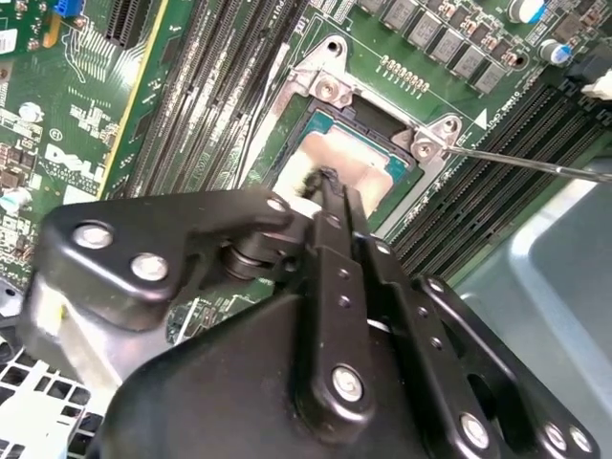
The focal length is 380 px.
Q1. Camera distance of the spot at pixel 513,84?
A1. 14.4 cm

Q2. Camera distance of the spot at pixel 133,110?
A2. 12.2 cm

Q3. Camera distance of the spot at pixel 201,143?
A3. 15.7 cm

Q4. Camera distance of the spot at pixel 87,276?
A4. 6.5 cm

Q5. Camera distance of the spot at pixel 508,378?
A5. 9.6 cm

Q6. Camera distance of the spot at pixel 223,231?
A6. 9.5 cm

